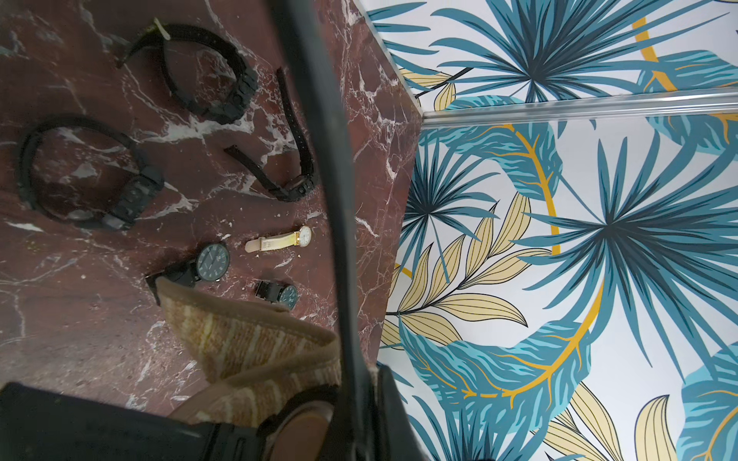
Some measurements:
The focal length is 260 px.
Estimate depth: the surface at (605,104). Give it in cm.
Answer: 58.9 cm
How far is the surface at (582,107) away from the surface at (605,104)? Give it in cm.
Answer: 4.0 cm
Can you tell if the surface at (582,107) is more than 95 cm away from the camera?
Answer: no
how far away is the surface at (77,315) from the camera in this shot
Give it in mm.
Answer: 210 mm
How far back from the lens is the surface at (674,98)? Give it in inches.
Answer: 21.0 in
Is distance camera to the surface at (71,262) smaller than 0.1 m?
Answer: no
